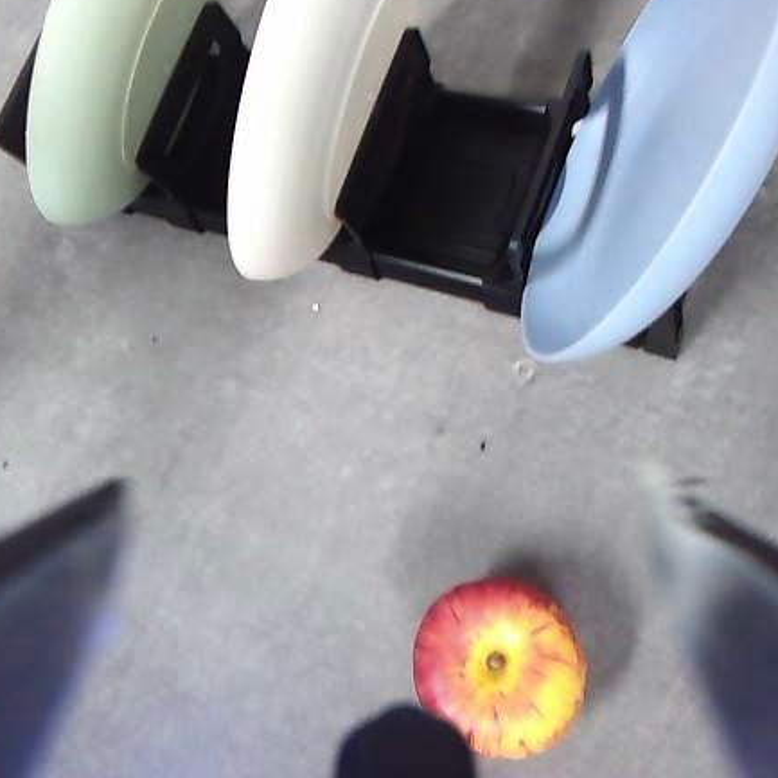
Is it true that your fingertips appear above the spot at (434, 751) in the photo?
yes
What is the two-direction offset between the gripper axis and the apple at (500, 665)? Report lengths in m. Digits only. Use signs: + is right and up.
(0.043, -0.164)
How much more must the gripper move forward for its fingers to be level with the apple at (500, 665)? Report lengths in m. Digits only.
0.140
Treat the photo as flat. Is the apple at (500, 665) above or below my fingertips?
below
